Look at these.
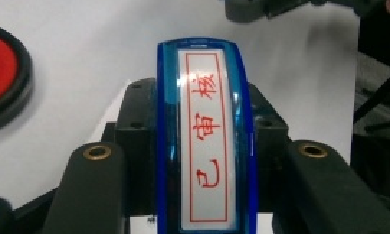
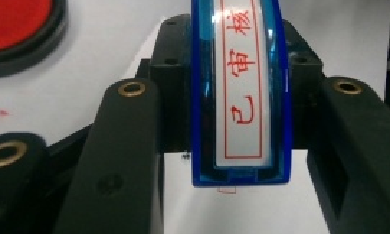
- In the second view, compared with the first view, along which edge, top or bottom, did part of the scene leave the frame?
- top
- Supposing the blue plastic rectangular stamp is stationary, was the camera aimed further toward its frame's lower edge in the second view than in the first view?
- yes
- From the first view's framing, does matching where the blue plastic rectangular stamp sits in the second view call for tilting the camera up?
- no
